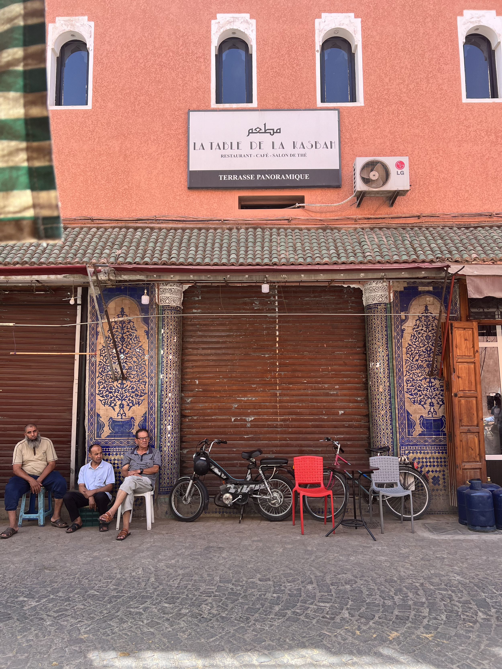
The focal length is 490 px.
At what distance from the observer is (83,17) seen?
9352 millimetres

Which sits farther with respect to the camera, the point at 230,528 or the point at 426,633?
the point at 230,528

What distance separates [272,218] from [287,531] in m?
5.29

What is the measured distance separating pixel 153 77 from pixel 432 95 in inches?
206

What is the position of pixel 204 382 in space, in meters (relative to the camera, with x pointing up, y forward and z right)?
(-0.83, 8.57, -0.81)

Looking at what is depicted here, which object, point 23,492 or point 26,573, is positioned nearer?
point 26,573

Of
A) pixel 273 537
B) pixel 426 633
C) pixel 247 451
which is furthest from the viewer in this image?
pixel 247 451

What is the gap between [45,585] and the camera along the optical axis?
16.5ft

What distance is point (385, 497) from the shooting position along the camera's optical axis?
7672mm

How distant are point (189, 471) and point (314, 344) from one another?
307 centimetres

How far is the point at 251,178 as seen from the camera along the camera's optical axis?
9.03 m

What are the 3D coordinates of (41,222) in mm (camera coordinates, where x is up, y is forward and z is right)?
(528, 2316, -985)

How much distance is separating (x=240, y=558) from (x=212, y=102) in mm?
7804

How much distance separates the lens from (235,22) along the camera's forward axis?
9.30 metres

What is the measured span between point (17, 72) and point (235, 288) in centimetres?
637

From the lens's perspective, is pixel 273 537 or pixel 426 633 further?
pixel 273 537

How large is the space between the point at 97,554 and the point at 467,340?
6.27 meters

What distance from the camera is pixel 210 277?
25.9 ft

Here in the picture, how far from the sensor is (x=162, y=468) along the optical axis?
318 inches

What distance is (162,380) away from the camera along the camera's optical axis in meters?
8.27

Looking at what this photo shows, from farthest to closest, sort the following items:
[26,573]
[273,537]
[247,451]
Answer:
[247,451] > [273,537] > [26,573]

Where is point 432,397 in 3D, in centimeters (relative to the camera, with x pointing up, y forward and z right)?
(-104, 817, 302)

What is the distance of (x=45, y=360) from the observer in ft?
28.3
